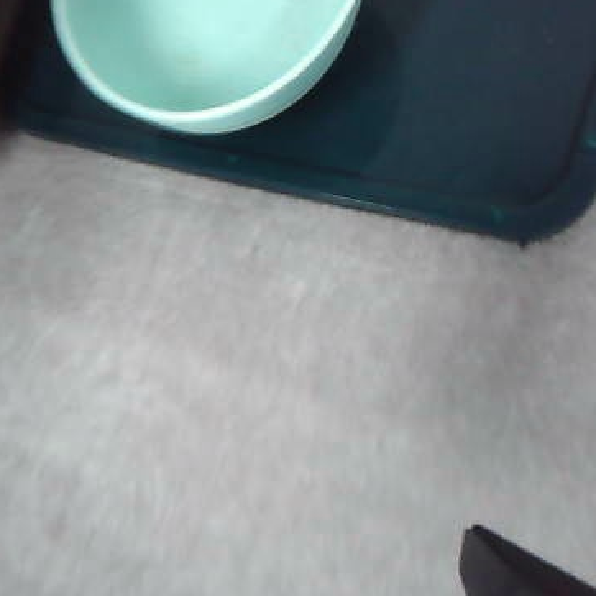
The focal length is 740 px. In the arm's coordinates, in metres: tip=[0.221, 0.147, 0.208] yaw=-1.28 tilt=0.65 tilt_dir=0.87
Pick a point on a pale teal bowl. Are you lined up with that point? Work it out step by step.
Pale teal bowl: at (192, 56)
Where the gripper would land if it went straight down: (367, 520)
Error right in the picture ≈ -0.063 m
Error up in the picture ≈ 0.194 m
Picture right, in the arm's axes = (cos(yaw), sin(yaw)) = (cos(-1.28), sin(-1.28)) = (0.287, -0.958)
Picture up, in the arm's axes = (-sin(yaw), cos(yaw)) = (0.958, 0.287)
Move = error right * picture right + error up * picture up = -0.063 * (0.287, -0.958) + 0.194 * (0.958, 0.287) = (0.168, 0.116) m
New position = tip + move = (0.221, 0.147) + (0.168, 0.116) = (0.389, 0.263) m
Distance to move = sqrt(0.168^2 + 0.116^2) = 0.204 m
Lined up (within 0.02 m)? 0.204 >= 0.02, so no
